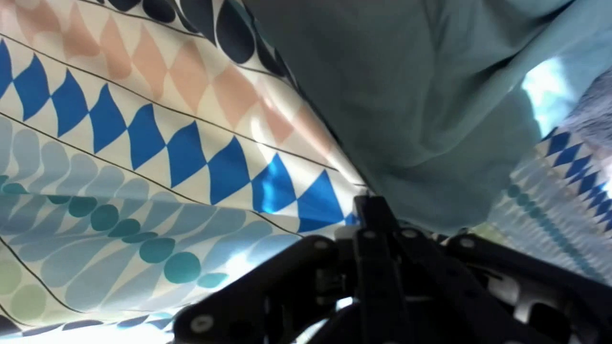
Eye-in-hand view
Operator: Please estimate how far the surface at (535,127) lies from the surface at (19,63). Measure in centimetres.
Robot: 41.5 centimetres
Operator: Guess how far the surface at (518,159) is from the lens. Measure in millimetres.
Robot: 350 millimetres
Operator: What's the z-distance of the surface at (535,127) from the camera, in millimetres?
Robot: 331 millimetres
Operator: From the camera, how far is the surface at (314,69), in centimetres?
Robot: 26.0 centimetres
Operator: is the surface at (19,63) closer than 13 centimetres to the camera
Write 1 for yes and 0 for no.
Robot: 0
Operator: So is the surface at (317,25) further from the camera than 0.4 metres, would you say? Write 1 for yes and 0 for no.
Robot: 0
